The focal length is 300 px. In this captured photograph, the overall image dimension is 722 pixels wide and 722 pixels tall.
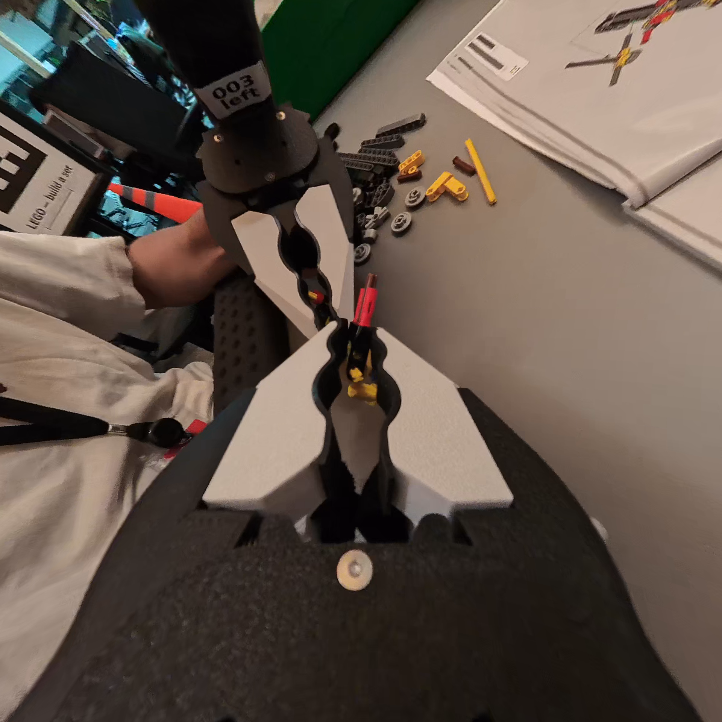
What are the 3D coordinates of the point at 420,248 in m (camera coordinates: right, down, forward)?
(0.047, -0.088, 0.237)

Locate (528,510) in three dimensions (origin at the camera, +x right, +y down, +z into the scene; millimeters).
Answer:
(34, 31, 62)

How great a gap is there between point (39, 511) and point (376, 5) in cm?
59.9

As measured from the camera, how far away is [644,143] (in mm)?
154

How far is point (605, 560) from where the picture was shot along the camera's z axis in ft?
0.178

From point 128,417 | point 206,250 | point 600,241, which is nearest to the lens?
point 600,241

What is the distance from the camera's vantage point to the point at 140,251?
0.379 meters

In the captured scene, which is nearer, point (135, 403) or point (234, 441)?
point (234, 441)

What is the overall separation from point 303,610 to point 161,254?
435 millimetres

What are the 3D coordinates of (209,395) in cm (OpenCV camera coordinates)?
(-18.9, 4.3, 37.8)

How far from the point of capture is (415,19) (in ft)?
1.142

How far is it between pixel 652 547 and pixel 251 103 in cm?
29.9

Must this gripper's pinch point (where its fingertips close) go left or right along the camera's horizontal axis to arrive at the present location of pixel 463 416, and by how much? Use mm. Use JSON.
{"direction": "right", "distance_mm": 29}

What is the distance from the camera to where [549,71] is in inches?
8.44

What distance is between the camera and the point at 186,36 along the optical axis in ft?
0.426

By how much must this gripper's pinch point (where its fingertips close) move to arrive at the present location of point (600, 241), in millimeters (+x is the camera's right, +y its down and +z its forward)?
(130, -49, 11)

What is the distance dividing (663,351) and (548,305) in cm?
5.2

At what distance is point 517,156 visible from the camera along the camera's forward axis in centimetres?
21.1

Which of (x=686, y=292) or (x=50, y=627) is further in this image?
(x=50, y=627)

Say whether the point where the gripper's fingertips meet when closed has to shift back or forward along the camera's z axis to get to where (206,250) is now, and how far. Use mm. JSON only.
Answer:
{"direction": "forward", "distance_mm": 199}

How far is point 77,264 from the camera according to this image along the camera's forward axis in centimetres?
34.4

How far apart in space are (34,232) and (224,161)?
0.622 metres

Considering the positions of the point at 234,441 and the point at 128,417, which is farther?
the point at 128,417

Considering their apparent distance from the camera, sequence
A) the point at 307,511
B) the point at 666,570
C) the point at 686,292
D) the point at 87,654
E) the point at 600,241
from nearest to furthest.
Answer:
the point at 87,654
the point at 307,511
the point at 666,570
the point at 686,292
the point at 600,241

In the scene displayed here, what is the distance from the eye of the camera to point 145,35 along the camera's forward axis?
3098 millimetres

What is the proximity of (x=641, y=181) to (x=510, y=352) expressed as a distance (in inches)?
3.98

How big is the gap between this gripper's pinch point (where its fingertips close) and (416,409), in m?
0.073
